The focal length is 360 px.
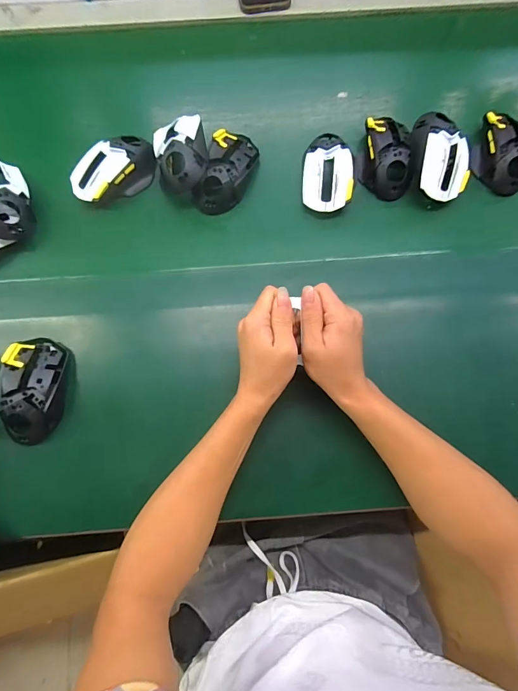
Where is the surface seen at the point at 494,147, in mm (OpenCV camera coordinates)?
(308, -259, 483)

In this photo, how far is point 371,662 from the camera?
0.362 meters

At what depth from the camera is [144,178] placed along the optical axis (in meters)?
0.485

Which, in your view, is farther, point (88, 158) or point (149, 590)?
point (88, 158)

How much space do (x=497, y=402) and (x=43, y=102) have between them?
39.47 inches

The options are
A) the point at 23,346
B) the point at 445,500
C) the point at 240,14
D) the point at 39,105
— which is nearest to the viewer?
the point at 445,500

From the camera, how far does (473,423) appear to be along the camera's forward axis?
0.422 meters

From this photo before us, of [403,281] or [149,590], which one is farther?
[403,281]

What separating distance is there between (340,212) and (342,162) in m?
0.059

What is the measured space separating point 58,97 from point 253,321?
0.771 meters

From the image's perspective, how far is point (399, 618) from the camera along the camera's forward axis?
456 mm

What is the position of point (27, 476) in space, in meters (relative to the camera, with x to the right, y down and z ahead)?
(-0.270, 0.152, 0.416)

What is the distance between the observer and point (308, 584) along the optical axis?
19.01 inches

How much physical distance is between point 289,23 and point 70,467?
696 mm

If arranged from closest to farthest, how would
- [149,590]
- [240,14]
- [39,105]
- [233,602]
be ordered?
1. [149,590]
2. [233,602]
3. [240,14]
4. [39,105]

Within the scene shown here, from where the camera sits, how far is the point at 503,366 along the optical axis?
43.1cm

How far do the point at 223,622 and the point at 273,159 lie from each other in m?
0.608

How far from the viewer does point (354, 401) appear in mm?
370

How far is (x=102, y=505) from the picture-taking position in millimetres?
408

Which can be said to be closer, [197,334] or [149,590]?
[149,590]

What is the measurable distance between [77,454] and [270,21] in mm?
662

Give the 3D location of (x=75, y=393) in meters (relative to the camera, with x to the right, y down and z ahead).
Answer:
(-0.221, 0.058, 0.431)

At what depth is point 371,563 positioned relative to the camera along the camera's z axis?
1.630ft
